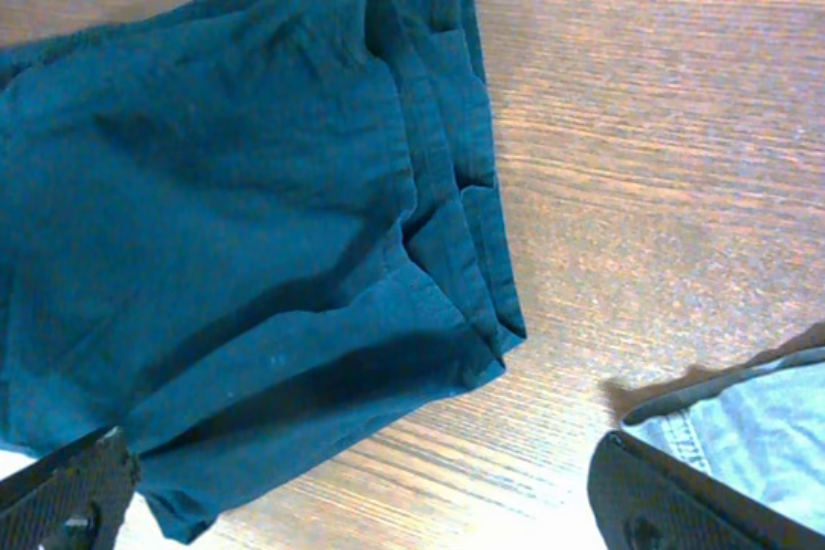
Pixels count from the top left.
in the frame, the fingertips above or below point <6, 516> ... above
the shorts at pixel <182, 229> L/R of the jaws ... left
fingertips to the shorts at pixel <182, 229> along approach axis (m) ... 0.21
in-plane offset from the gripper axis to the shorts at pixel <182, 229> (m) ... left by 0.11, down by 0.03
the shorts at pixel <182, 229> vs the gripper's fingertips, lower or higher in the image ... higher
